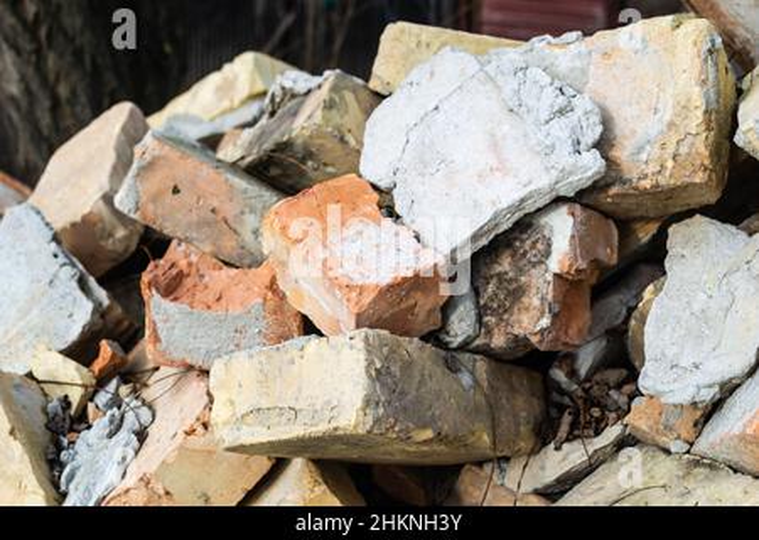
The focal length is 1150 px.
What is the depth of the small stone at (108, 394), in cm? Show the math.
Edge pixels: (92, 403), (121, 380)
True span ≈ 8.7 cm
Span in the image = √((121 − 92)² + (403 − 380)²) = 37 px
Distance = focal length × true span ÷ span in the image = 1150 × 8.7 ÷ 37 = 270.4 cm
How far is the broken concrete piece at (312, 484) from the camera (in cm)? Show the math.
Edge pixels: (244, 503), (365, 503)
True span ≈ 25.2 cm
Span in the image = 365 − 244 = 121 px
Distance = focal length × true span ÷ span in the image = 1150 × 25.2 ÷ 121 = 239.5 cm
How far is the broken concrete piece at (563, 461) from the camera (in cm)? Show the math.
Edge pixels: (502, 477), (626, 436)
True span ≈ 28.0 cm
Span in the image = √((626 − 502)² + (477 − 436)²) = 131 px
Distance = focal length × true span ÷ span in the image = 1150 × 28.0 ÷ 131 = 245.8 cm
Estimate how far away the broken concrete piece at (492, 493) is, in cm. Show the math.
Edge pixels: (445, 502), (551, 502)
True span ≈ 23.4 cm
Span in the image = 551 − 445 = 106 px
Distance = focal length × true span ÷ span in the image = 1150 × 23.4 ÷ 106 = 253.9 cm
